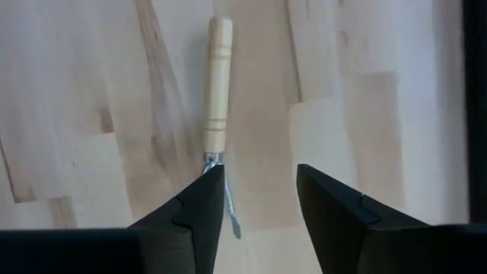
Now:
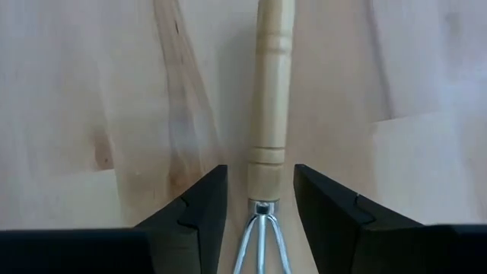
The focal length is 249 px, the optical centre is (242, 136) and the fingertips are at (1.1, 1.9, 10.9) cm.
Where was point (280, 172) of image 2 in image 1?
[223, 135]
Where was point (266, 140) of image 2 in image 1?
[214, 115]
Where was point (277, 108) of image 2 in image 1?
[220, 96]
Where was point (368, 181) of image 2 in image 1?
[286, 146]
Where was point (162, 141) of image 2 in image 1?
[147, 114]
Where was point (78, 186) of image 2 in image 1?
[89, 144]
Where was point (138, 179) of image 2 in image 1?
[131, 139]
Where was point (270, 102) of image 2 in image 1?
[216, 92]
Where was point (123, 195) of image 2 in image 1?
[121, 151]
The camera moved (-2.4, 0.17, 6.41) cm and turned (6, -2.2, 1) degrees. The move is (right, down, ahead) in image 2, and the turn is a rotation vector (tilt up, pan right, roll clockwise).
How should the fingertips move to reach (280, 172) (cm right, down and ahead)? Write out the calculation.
Same point in image 1: (223, 135)
Lens distortion: small
Without the rotation = (223, 135) rotated by (-6, 2.2, -1) degrees = (233, 161)
Shift in x = 233 − 280 = -47 px
Pixels from centre = 233 − 242 = -9 px
Depth = (focal length × move right − pixels from centre × move ahead) ÷ shift = (249 × (-2.4) − (-9) × 6.41) ÷ (-47) = (-597.6 − (-57.69)) ÷ (-47) = -539.91 ÷ (-47) = 11.5 cm
Right of the camera = (x − centre x) × depth ÷ focal length = (280 − 242) × 11.5 ÷ 249 = 1.8 cm
Down from the camera = (y − centre y) × depth ÷ focal length = (172 − 136) × 11.5 ÷ 249 = 1.7 cm
From the fingertips = (right, down, depth) − fingertips = (1.8, 1.7, 11.5) − (1.1, 1.9, 10.9) = (0.7, -0.2, 0.6) cm
Between the fingers? maybe
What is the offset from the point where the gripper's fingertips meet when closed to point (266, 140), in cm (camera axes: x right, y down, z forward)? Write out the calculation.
Same point in image 1: (214, 115)
Lens distortion: small
Without the rotation = (214, 115) rotated by (-6, 2.2, -1) degrees = (224, 142)
Shift in x = 224 − 266 = -42 px
Pixels from centre = 224 − 242 = -18 px
Depth = (focal length × move right − pixels from centre × move ahead) ÷ shift = (249 × (-2.4) − (-18) × 6.41) ÷ (-42) = (-597.6 − (-115.38)) ÷ (-42) = -482.22 ÷ (-42) = 11.5 cm
Right of the camera = (x − centre x) × depth ÷ focal length = (266 − 242) × 11.5 ÷ 249 = 1.1 cm
Down from the camera = (y − centre y) × depth ÷ focal length = (140 − 136) × 11.5 ÷ 249 = 0.2 cm
From the fingertips = (right, down, depth) − fingertips = (1.1, 0.2, 11.5) − (1.1, 1.9, 10.9) = (0.0, -1.7, 0.6) cm
Between the fingers? maybe
